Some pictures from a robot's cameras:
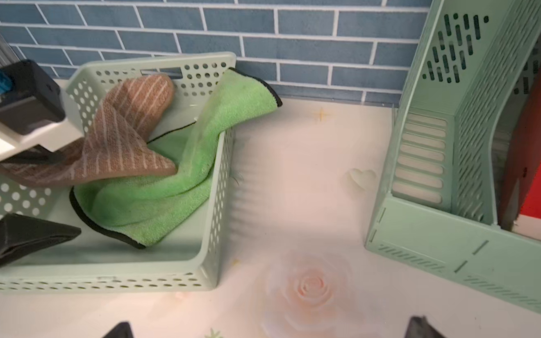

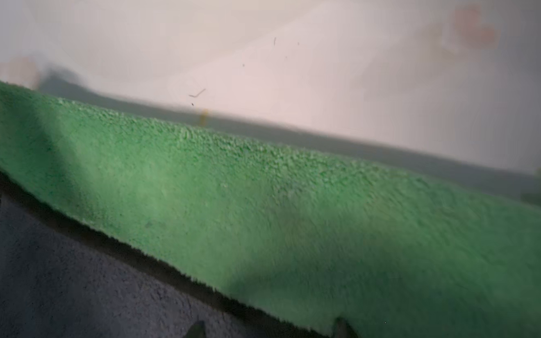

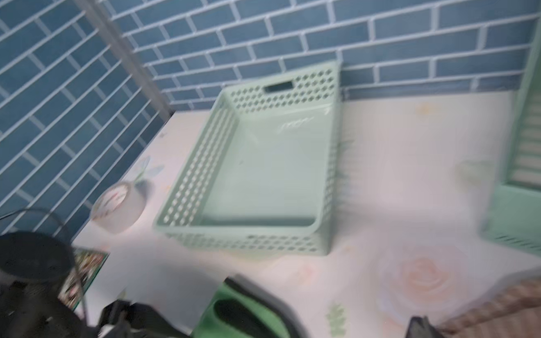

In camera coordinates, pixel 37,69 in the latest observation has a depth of 57.5 centimeters.
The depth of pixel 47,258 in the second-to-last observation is 14.9 centimeters.
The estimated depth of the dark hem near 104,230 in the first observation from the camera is 32.0 centimeters.
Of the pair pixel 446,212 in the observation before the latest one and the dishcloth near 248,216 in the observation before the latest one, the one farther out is the dishcloth near 248,216 in the observation before the latest one.
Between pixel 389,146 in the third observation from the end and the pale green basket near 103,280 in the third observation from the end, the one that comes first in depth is the pale green basket near 103,280 in the third observation from the end.
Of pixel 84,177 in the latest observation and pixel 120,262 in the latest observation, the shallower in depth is pixel 120,262 in the latest observation.
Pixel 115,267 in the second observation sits 13.5 centimeters from the camera.
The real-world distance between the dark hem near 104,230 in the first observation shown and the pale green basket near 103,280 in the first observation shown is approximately 8.3 centimeters.
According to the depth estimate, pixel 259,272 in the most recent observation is 38.9 centimeters from the camera.
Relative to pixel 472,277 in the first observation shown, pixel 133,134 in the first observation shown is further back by 9.9 centimeters.
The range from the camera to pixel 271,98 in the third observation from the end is 33.0 centimeters.
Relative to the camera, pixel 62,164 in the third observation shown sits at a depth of 62.6 centimeters.
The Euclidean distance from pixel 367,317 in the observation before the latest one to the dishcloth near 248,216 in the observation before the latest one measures 5.4 centimeters.
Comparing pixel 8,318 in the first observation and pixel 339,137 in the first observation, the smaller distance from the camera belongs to pixel 8,318 in the first observation.
